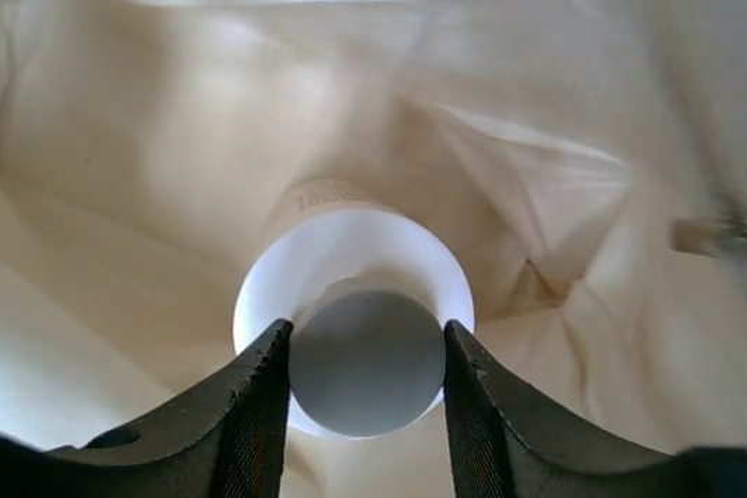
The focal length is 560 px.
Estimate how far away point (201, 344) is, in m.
0.253
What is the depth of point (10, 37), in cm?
25.9
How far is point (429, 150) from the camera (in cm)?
28.2
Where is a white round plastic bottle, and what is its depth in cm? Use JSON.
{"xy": [368, 285], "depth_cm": 13.2}
